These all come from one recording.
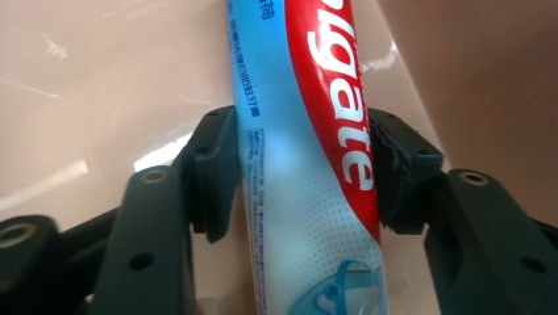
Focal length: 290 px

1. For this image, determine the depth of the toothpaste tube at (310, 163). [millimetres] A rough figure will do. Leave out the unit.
95
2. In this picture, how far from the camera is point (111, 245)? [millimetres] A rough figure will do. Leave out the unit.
57
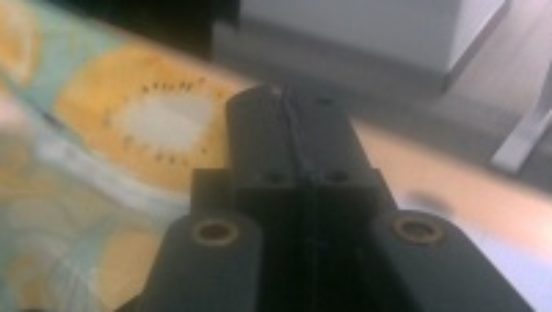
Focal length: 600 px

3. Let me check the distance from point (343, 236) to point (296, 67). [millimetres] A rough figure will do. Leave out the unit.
1900
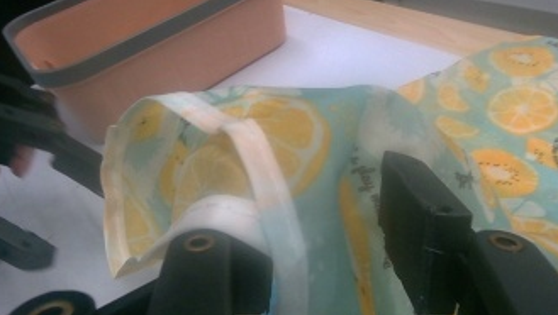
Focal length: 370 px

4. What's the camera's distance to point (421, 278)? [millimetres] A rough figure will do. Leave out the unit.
74
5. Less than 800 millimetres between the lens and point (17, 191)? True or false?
true
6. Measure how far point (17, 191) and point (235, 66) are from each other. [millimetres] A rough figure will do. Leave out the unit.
239
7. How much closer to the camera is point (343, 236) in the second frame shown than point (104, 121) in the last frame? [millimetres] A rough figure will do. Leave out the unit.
267
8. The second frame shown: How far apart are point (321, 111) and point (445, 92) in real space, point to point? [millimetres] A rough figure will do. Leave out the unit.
1878
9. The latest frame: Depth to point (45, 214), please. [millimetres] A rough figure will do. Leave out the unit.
316
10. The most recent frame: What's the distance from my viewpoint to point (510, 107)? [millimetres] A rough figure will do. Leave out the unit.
282
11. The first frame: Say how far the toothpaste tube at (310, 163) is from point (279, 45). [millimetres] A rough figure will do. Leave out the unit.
38
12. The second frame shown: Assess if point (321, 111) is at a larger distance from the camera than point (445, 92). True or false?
false
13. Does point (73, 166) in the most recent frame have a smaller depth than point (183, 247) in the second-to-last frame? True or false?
false
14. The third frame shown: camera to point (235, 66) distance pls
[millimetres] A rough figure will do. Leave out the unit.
410
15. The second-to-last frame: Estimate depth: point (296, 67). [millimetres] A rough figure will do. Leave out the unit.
1958
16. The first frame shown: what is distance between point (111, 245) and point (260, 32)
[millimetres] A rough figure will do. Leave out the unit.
72
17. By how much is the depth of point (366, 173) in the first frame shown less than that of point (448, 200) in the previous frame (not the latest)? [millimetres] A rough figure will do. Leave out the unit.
446
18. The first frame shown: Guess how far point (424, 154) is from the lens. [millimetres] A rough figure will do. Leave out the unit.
82
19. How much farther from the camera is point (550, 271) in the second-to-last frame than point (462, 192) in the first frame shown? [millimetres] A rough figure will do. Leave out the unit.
378
